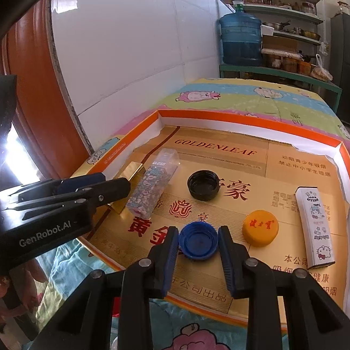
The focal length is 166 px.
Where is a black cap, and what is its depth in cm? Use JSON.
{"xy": [204, 186], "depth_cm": 16.4}
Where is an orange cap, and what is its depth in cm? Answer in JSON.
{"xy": [260, 228], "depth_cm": 12.1}
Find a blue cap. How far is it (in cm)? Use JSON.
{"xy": [198, 243], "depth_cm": 12.5}
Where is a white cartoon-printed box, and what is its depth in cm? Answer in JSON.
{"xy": [314, 229], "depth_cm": 11.3}
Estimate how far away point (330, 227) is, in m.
0.121
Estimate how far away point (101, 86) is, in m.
0.235
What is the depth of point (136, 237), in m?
0.141
